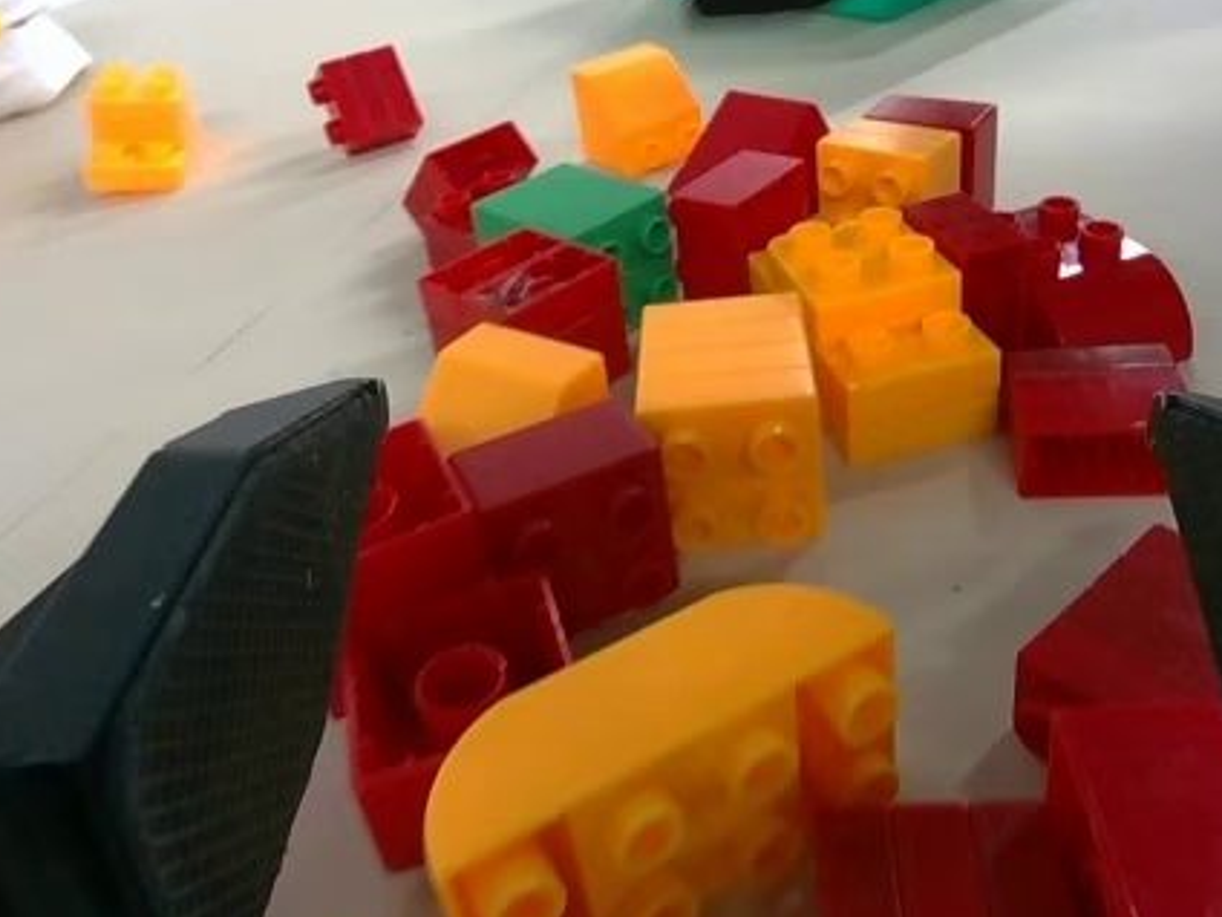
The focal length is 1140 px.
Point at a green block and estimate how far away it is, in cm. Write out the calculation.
Location: (580, 206)
Edges: (514, 185), (676, 274)
Apparent span = √((676 - 514)² + (274 - 185)²) = 185 px
Real span ≈ 4.9 cm
Depth = focal length · real span / apparent span = 1140 · 4.9 / 185 = 30.2 cm
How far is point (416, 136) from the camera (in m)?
0.45
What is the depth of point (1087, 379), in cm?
22.6
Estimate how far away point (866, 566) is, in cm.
21.1
